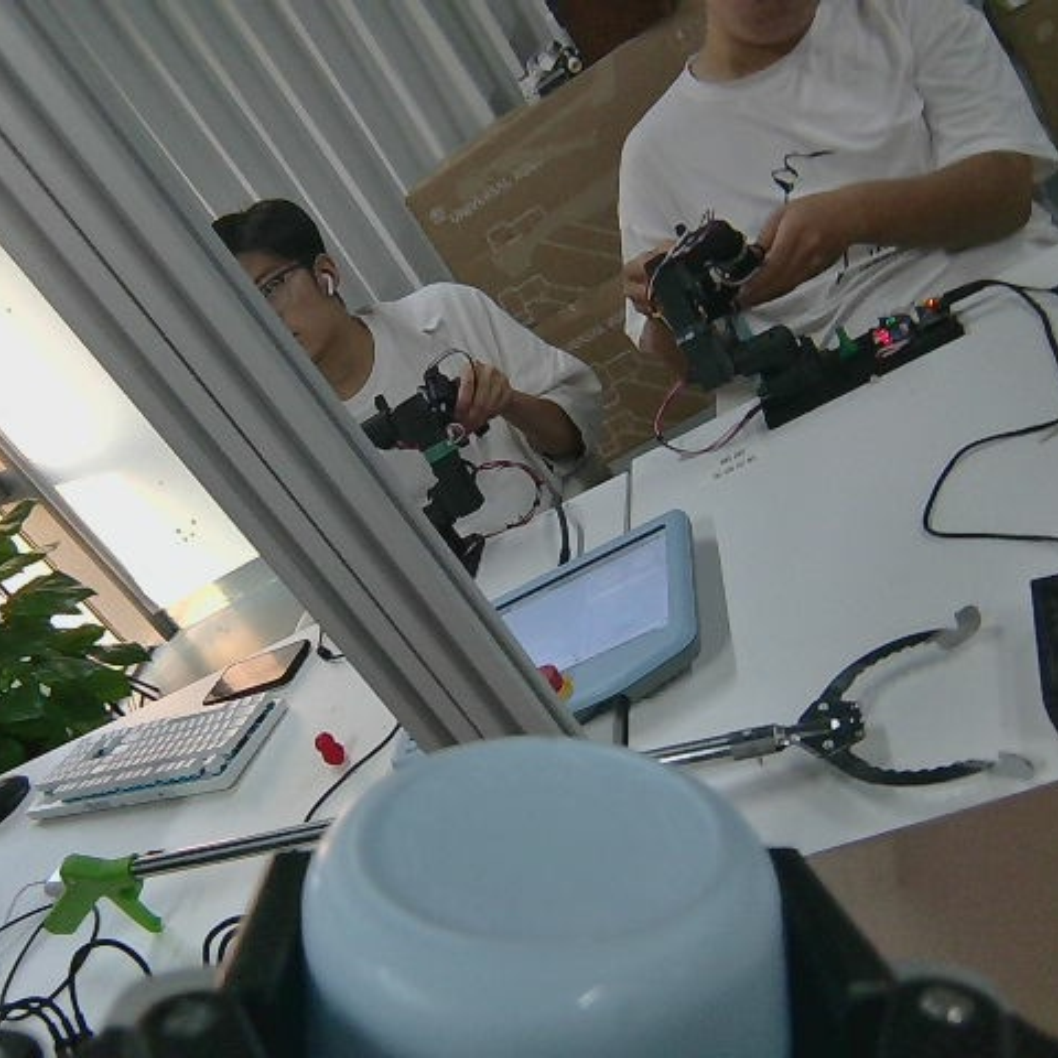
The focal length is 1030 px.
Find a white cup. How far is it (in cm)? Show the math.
Location: (523, 898)
Edge pixels: (305, 898), (776, 898)
Apparent span = 776 - 305 = 471 px
Physical span ≈ 5.5 cm
Depth = focal length * physical span / apparent span = 1030 * 5.5 / 471 = 12.0 cm
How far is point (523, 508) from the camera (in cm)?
125.0
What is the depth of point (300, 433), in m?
0.395
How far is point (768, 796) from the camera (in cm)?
65.8
